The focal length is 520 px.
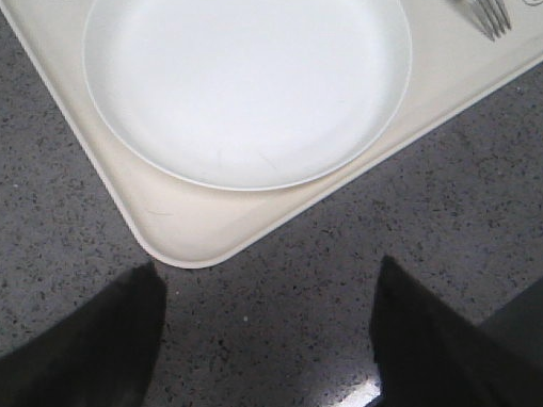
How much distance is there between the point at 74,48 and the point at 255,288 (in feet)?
0.593

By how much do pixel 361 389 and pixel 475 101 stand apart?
174 millimetres

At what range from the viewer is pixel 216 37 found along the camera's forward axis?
0.316 metres

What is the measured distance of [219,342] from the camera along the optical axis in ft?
0.841

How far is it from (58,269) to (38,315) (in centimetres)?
2.4

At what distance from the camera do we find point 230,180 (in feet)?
0.918

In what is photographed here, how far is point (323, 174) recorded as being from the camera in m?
0.273

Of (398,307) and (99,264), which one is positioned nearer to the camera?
(398,307)

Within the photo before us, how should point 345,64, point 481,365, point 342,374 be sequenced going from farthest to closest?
point 345,64, point 342,374, point 481,365

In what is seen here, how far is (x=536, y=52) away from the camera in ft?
1.049

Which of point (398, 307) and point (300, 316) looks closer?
point (398, 307)

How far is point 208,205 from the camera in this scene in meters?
0.279

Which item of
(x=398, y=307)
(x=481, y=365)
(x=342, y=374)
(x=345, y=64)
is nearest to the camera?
(x=481, y=365)

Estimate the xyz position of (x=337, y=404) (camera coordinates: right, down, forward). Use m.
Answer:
(0.031, 0.093, 0.248)

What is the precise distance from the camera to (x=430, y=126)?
298 millimetres

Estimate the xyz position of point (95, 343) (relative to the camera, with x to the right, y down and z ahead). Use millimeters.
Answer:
(-29, 23, 88)

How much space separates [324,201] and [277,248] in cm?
3.7

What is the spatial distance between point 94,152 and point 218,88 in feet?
0.257

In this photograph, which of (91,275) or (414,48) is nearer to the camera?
(91,275)

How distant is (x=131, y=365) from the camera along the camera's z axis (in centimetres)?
10.3

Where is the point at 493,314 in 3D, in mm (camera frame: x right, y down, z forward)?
(110, 55, 265)

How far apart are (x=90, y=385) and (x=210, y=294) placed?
17.9 cm

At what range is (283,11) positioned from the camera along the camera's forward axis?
0.324m
